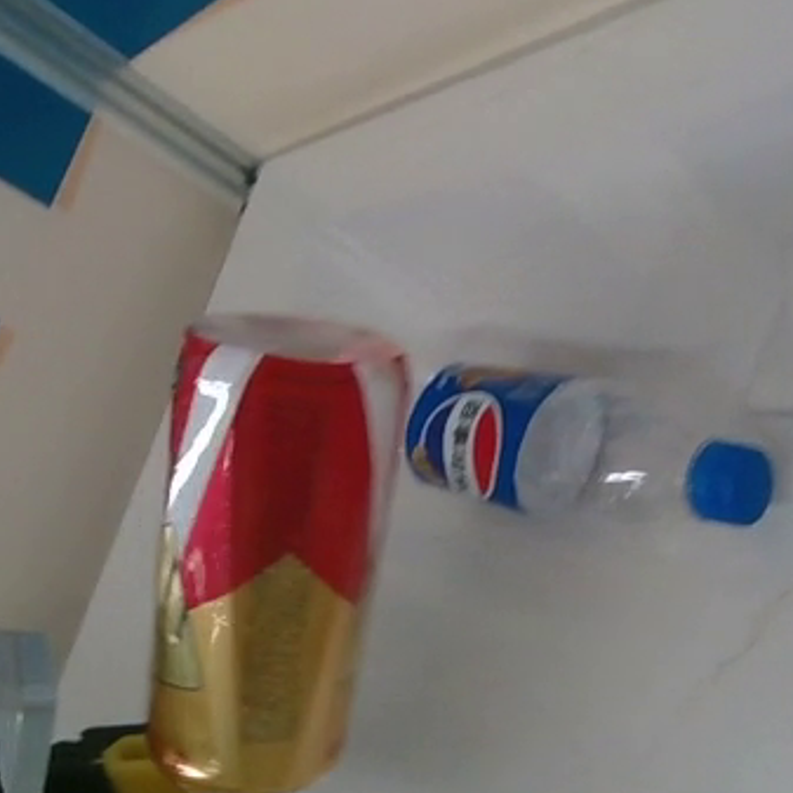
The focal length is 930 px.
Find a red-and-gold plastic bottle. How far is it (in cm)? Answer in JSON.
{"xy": [267, 558], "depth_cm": 25.2}
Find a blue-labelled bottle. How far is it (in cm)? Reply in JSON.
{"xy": [565, 448], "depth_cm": 37.4}
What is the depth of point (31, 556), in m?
0.771
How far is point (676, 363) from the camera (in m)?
0.414
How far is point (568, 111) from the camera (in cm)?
54.5
